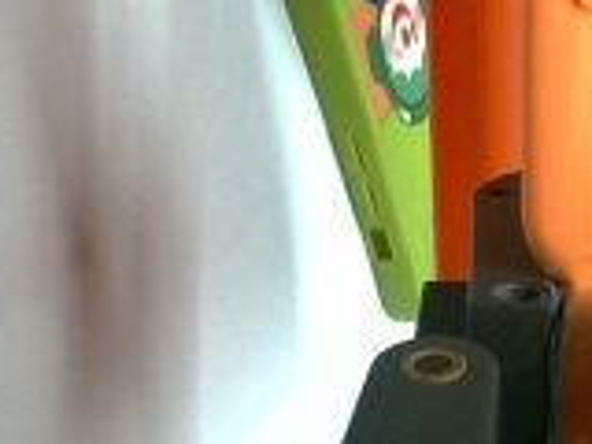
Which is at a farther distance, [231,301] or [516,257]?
[231,301]

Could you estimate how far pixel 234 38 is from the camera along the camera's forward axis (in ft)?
0.568

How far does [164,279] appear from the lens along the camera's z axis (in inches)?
6.18

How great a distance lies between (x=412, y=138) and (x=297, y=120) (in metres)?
0.042

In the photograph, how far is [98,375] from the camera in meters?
0.144

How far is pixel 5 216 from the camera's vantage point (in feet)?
0.424

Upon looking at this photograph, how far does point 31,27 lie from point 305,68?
0.250 feet

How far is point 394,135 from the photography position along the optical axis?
0.212 meters

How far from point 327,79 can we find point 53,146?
0.250 ft

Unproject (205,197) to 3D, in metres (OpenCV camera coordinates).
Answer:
(-0.016, -0.005, 0.166)

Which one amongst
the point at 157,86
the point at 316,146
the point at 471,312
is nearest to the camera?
the point at 471,312

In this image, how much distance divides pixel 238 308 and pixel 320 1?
0.231 feet

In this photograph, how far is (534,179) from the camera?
7.3 cm

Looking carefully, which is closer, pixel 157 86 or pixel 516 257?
pixel 516 257

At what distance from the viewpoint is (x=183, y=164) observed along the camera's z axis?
161 mm

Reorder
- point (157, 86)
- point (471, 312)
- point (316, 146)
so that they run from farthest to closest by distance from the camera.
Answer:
1. point (316, 146)
2. point (157, 86)
3. point (471, 312)

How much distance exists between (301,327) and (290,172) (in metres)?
0.037

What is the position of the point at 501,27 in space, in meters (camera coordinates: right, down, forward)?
(0.028, -0.027, 0.106)

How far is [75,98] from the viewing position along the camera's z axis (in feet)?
0.457

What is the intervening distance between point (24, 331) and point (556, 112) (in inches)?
3.61

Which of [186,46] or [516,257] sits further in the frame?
[186,46]

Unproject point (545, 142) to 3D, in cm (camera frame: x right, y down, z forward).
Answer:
(2.3, -0.7, 7.1)

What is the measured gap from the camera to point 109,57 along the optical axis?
0.145 metres
